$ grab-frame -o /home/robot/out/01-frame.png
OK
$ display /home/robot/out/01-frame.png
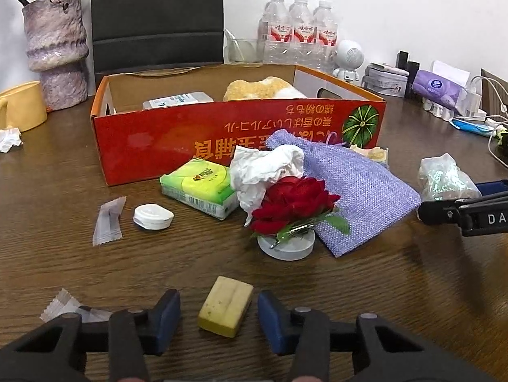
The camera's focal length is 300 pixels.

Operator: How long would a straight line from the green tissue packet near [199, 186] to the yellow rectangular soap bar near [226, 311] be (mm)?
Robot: About 114mm
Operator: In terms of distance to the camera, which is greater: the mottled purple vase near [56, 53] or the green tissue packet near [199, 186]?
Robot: The mottled purple vase
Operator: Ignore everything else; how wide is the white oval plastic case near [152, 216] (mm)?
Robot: About 29mm
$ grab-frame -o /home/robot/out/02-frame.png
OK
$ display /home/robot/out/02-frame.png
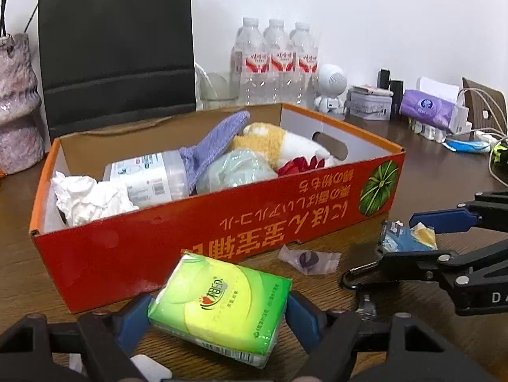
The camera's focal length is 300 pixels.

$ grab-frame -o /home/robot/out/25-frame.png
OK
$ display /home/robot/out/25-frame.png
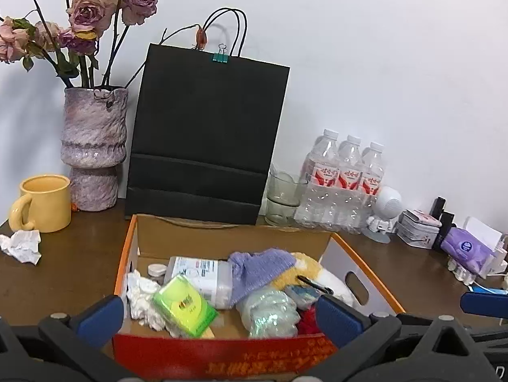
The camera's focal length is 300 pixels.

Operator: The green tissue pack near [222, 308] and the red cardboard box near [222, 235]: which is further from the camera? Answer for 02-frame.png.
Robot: The red cardboard box
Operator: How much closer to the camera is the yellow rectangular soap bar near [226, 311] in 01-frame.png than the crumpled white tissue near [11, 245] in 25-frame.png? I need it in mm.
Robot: 232mm
